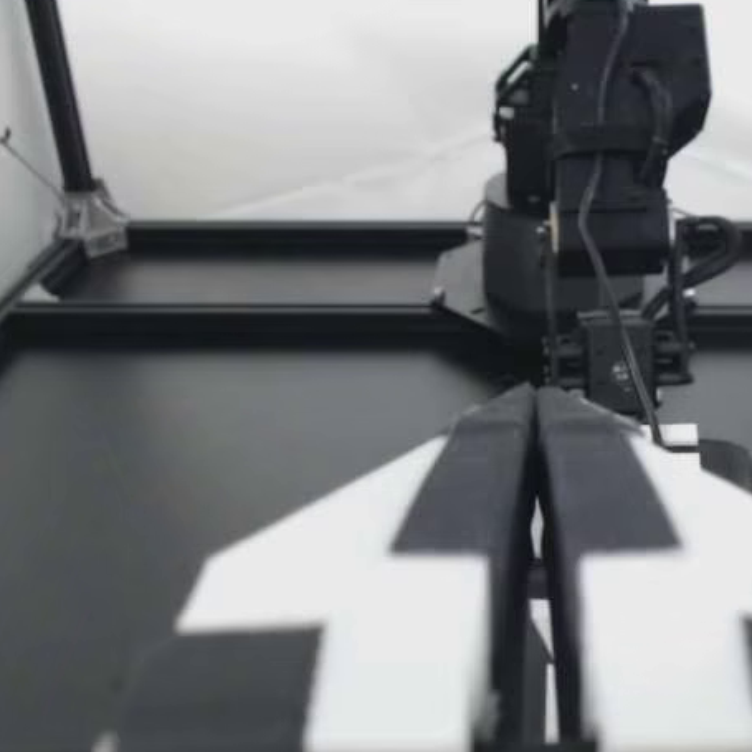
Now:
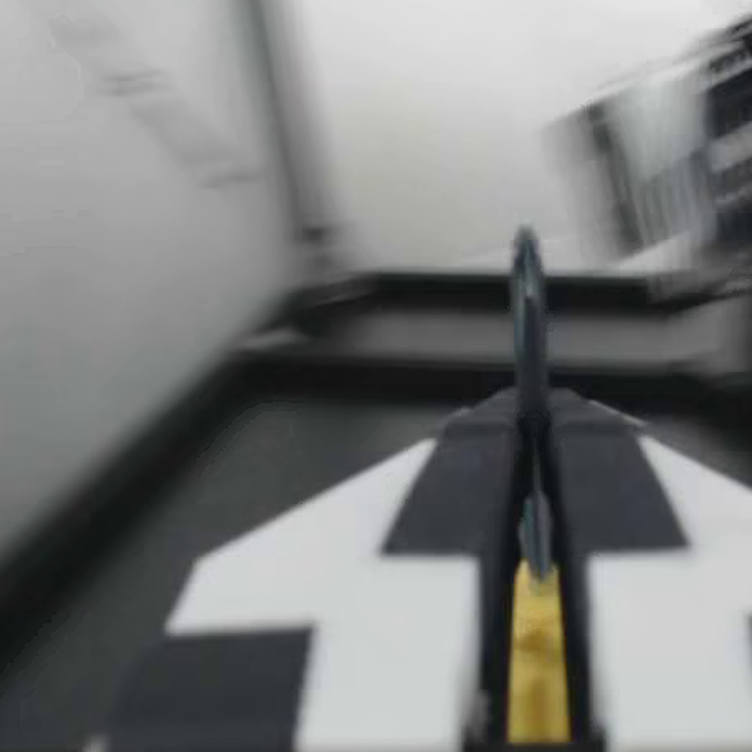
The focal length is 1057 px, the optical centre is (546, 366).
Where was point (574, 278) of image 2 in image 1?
[328, 223]
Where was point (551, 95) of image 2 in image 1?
[298, 55]
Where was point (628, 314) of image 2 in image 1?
[380, 259]
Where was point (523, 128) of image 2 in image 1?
[272, 86]
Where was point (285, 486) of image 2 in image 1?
[63, 431]
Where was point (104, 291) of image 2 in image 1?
out of view
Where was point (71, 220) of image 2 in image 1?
out of view
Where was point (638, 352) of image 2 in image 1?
[389, 294]
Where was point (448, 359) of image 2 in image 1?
[213, 307]
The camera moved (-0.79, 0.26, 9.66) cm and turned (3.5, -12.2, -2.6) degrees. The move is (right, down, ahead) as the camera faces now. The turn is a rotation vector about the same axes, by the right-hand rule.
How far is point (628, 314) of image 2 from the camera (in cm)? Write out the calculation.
Same point in image 1: (380, 259)
Lens distortion: small
Without the rotation = (380, 259) rotated by (-3.5, 12.2, 2.6) degrees = (610, 323)
Parallax in x = 610 - 628 = -18 px
Pixels from centre = 610 - 546 = 64 px
Depth = (focal length * move right - pixels from centre * move ahead) / parallax = (1057 * (-0.79) - 64 * 9.66) / (-18) = (-835.03 - 618.24) / (-18) = -1453.27 / (-18) = 80.7 cm
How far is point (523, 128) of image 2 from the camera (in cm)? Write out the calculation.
Same point in image 1: (272, 86)
Lens distortion: small
Without the rotation = (272, 86) rotated by (-3.5, 12.2, 2.6) degrees = (516, 155)
Parallax in y = 155 - 128 = 27 px
Pixels from centre = 155 - 366 = -211 px
Depth = (focal length * move down - pixels from centre * move ahead) / parallax = (1057 * 0.26 - (-211) * 9.66) / 27 = (274.82 - (-2038.26)) / 27 = 2313.08 / 27 = 85.7 cm
